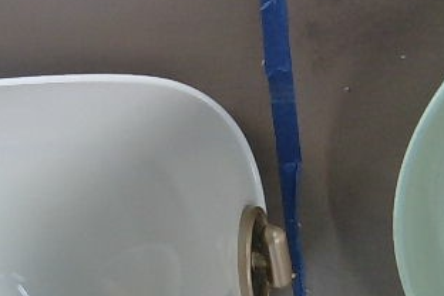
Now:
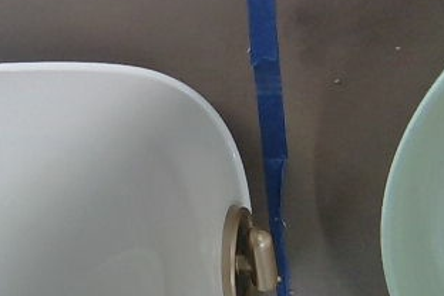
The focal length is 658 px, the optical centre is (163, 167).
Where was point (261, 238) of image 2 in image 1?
[275, 234]
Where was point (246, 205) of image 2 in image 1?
[261, 205]
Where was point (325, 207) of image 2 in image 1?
[338, 207]
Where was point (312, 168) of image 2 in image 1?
[325, 171]
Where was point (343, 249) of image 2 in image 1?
[356, 247]
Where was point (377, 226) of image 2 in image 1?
[388, 225]
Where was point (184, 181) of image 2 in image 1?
[210, 184]
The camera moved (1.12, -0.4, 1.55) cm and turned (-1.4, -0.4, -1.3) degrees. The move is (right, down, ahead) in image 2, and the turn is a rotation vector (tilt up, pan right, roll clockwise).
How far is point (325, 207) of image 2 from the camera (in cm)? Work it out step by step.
In image 1: (338, 207)
Lens distortion: small
Corrected for the turn = (338, 207) rotated by (1.4, 0.4, 1.3) degrees = (342, 195)
Disparity in x = 342 - 325 = 17 px
Pixels from centre = 342 - 163 = 179 px
Depth = (focal length * move right - pixels from centre * move ahead) / disparity = (658 * 1.12 - 179 * 1.55) / 17 = (736.96 - 277.45) / 17 = 459.51 / 17 = 27.0 cm
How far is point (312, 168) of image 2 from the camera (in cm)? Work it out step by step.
In image 1: (325, 171)
Lens distortion: small
Corrected for the turn = (325, 171) rotated by (1.4, 0.4, 1.3) degrees = (330, 159)
Disparity in x = 330 - 312 = 18 px
Pixels from centre = 330 - 163 = 167 px
Depth = (focal length * move right - pixels from centre * move ahead) / disparity = (658 * 1.12 - 167 * 1.55) / 18 = (736.96 - 258.85) / 18 = 478.11 / 18 = 26.6 cm
